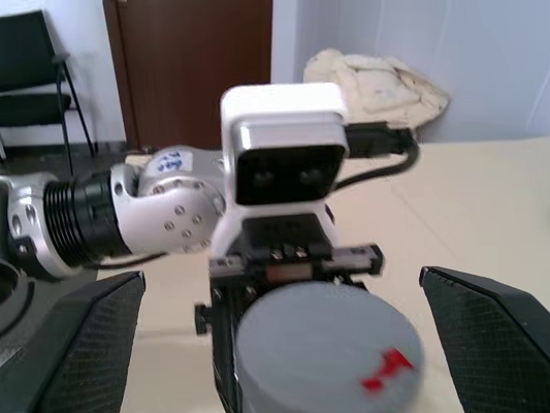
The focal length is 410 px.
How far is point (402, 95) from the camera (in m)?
1.197
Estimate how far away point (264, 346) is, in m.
0.097
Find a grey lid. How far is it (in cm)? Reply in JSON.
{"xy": [315, 338], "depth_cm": 9.8}
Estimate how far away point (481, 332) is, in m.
0.078
